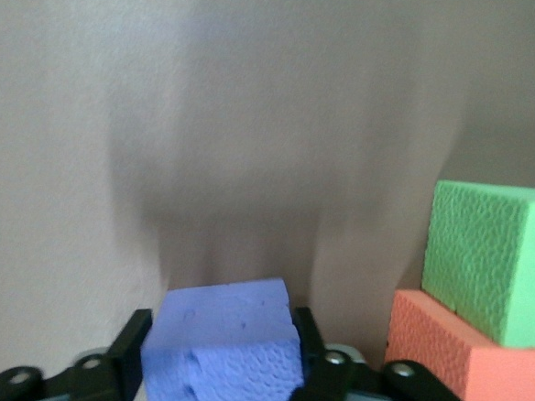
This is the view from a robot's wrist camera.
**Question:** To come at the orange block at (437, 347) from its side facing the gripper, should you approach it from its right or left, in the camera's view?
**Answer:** Left

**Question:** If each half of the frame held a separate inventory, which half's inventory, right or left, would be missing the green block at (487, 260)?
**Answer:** Left

